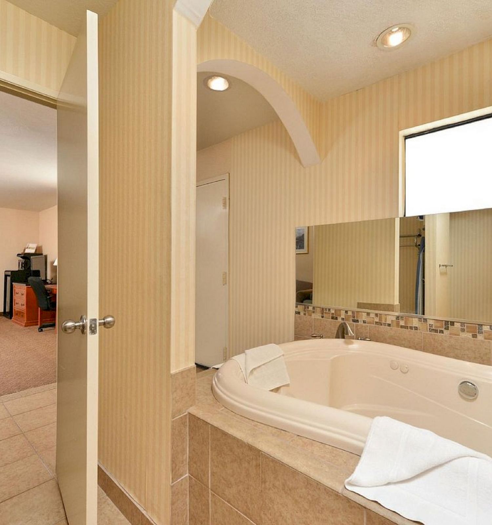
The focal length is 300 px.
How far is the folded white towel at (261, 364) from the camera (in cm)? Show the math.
Edges: (243, 374), (285, 364)
Actual size ≈ 22.6 cm
Size in the image = √((285 − 243)² + (374 − 364)²) = 43 px
Distance = focal length × actual size ÷ size in the image = 300 × 22.6 ÷ 43 = 157.7 cm
